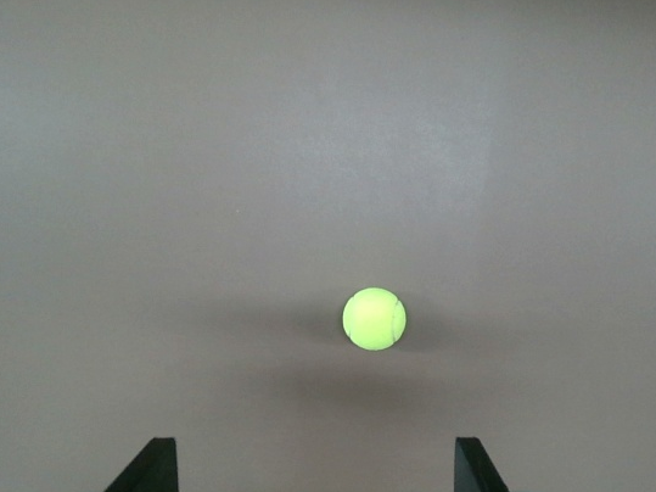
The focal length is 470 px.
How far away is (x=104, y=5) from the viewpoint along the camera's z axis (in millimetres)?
537

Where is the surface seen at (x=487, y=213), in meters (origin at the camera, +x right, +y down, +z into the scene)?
(0.174, -0.035, 0.509)

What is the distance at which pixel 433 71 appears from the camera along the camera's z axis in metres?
0.507

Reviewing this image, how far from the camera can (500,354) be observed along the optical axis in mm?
515

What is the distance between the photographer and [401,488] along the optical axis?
20.96 inches

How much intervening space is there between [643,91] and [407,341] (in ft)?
1.199

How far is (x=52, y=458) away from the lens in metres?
0.570

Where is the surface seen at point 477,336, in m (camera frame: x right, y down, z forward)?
(0.167, 0.101, 0.517)

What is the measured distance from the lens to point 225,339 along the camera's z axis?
54.3 cm

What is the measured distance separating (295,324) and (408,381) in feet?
0.473

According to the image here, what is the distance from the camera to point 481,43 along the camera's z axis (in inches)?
19.73

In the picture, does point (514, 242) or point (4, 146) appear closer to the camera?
point (514, 242)

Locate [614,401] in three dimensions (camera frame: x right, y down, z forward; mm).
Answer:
(321, 174, 505)

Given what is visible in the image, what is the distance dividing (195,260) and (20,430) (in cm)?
30.6

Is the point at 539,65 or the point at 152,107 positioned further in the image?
the point at 152,107

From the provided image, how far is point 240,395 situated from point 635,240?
1.554 feet

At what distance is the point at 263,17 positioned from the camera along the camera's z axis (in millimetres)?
521

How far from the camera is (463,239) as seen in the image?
51.3 cm

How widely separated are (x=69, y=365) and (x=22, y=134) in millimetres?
272

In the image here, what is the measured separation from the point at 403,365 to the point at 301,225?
0.195 metres
